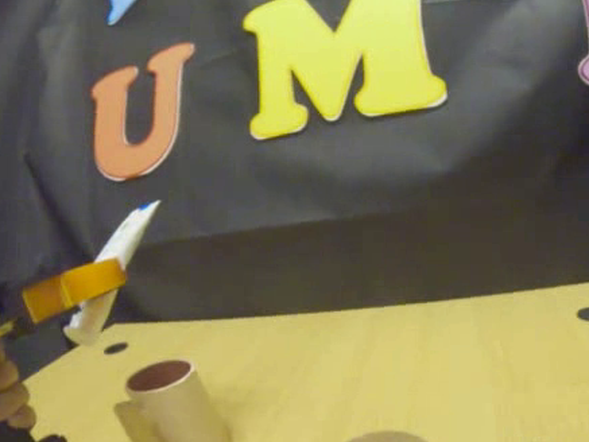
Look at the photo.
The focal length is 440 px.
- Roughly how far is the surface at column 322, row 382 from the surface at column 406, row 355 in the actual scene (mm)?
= 125
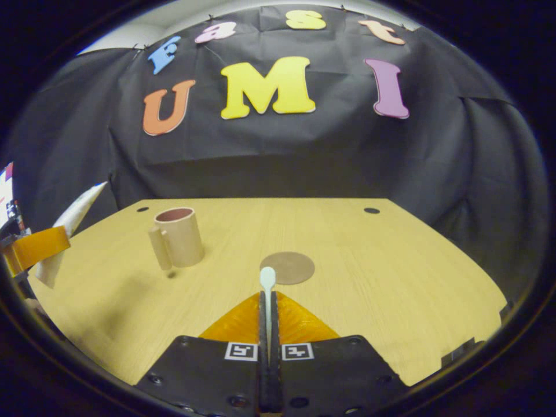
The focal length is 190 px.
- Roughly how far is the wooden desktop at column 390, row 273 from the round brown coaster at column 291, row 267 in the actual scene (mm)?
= 190
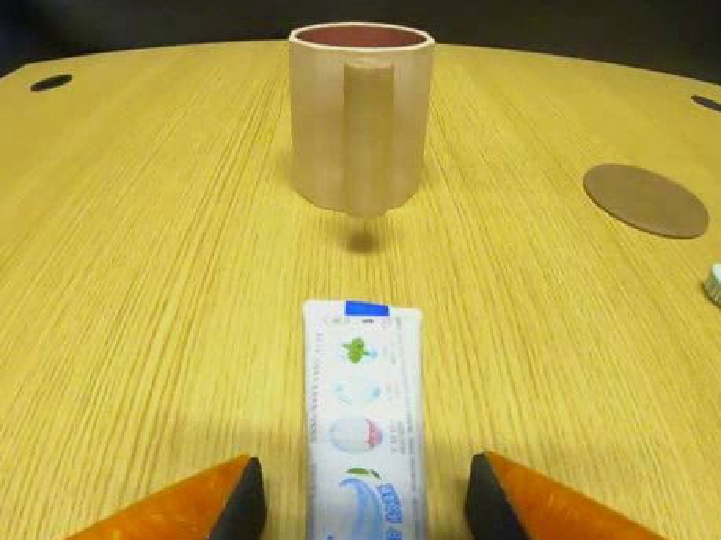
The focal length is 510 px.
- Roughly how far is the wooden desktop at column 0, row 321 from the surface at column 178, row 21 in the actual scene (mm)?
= 526
